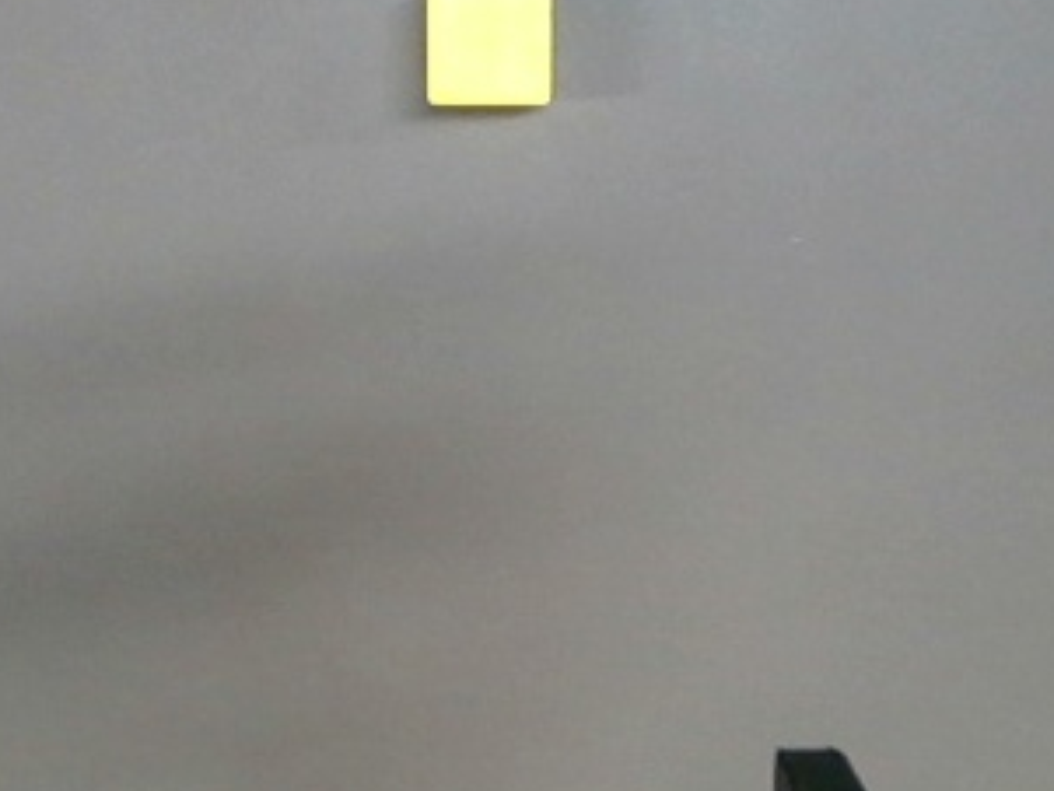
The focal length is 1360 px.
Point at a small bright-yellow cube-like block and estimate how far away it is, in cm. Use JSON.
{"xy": [484, 19], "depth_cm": 54.5}
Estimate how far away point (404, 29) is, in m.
0.58
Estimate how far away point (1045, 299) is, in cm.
59.3
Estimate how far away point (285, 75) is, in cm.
58.5
